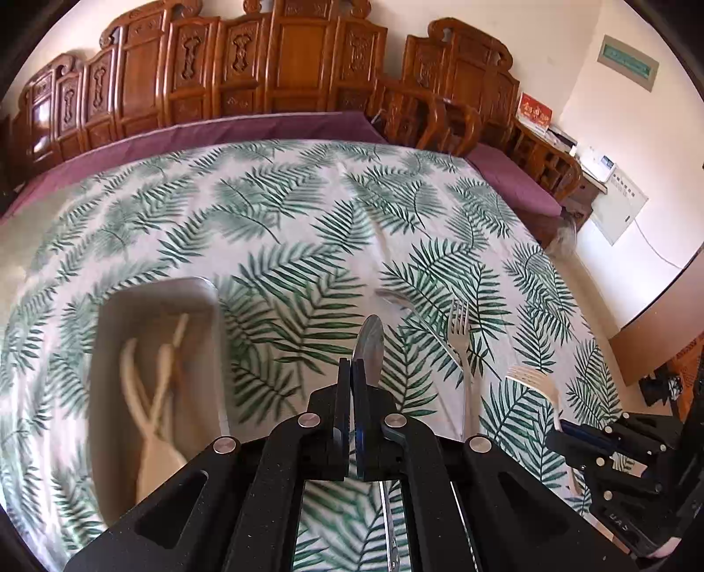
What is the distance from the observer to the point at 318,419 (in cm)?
7.9

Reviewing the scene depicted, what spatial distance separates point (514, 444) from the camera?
212 mm

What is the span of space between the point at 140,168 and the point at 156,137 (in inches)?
22.29

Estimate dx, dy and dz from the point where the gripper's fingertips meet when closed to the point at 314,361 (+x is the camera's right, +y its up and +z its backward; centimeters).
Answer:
(-3.2, -2.0, -10.4)

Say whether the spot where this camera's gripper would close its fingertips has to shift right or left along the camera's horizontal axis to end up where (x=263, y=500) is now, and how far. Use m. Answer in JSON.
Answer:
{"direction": "left", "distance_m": 0.020}

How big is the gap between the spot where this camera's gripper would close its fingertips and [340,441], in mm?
57

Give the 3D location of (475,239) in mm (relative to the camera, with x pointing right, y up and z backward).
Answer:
(197, 96, -390)

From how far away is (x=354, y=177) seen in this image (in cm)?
42.6

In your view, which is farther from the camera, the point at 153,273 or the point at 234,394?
the point at 153,273

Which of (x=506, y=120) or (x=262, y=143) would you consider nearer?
(x=262, y=143)

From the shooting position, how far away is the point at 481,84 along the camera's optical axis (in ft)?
3.037

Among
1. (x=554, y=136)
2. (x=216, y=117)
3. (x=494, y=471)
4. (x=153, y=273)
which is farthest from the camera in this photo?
(x=554, y=136)

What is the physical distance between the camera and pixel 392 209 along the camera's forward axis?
389 mm

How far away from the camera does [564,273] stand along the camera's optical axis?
4.231ft

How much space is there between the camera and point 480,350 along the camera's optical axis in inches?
10.66

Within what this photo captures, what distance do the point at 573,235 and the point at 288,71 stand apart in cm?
180.3

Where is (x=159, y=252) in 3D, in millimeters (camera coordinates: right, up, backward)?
(-237, 58, -269)

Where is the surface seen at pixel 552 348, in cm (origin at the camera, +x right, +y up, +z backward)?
(27.5, -6.7, -29.2)

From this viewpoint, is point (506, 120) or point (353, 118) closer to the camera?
point (353, 118)

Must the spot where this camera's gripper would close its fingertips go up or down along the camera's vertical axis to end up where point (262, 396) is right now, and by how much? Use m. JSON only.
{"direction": "down", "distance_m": 0.046}

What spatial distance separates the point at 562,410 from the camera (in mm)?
239

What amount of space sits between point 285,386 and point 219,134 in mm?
879

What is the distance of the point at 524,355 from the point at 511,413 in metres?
0.081

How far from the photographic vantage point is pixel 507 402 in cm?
23.9

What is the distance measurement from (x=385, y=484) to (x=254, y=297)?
21.2 centimetres

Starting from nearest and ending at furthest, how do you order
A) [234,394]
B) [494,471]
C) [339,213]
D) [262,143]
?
[494,471]
[234,394]
[339,213]
[262,143]

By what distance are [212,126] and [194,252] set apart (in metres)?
0.817
